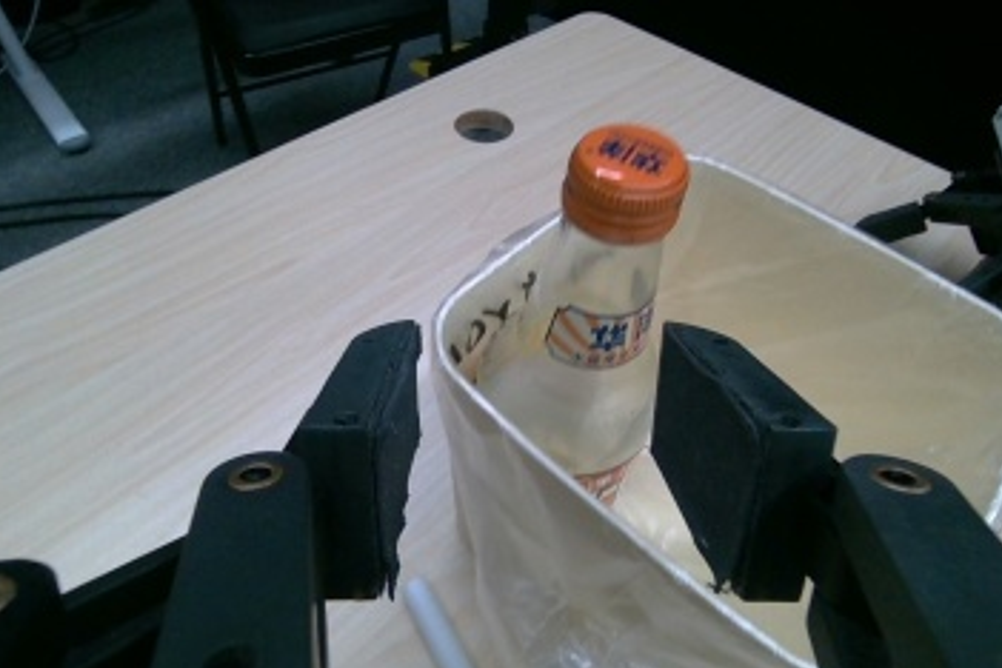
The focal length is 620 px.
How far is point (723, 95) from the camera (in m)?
0.567
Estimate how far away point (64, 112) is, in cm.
149.9
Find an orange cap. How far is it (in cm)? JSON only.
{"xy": [629, 167], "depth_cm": 14.3}
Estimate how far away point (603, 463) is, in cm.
19.9
